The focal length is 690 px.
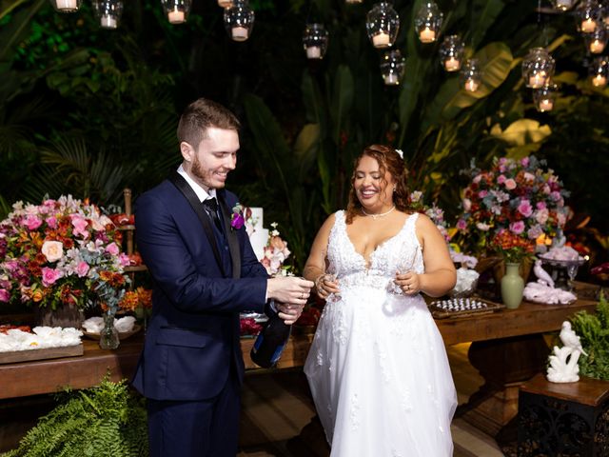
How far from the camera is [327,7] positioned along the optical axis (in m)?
6.71

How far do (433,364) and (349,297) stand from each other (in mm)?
509

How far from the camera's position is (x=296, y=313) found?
259 cm

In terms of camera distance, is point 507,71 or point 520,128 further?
point 520,128

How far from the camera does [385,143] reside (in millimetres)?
7113

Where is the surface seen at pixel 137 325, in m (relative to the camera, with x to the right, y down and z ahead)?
(-0.89, 0.52, 3.70)

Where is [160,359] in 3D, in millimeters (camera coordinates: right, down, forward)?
(-512, 465, 2461)

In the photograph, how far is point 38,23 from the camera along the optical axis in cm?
805

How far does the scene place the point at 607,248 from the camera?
8.07 metres

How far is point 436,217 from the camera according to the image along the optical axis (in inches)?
176

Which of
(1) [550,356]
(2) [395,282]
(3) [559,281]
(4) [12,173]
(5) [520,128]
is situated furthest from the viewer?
(5) [520,128]

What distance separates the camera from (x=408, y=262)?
3314 mm

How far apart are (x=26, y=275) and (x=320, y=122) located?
4.15m

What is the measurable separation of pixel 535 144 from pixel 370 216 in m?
5.15

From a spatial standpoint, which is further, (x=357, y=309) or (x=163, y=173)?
(x=163, y=173)

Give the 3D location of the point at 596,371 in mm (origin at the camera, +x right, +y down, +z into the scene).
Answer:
(1706, 838, 4051)

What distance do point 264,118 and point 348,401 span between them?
3881 mm

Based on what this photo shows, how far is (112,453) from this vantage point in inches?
128

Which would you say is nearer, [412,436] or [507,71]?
[412,436]

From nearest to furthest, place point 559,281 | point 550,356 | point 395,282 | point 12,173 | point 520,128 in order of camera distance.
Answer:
point 395,282 → point 550,356 → point 559,281 → point 12,173 → point 520,128

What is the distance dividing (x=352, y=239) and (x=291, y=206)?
11.3 ft

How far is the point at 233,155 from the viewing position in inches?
99.1

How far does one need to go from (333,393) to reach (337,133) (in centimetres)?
387
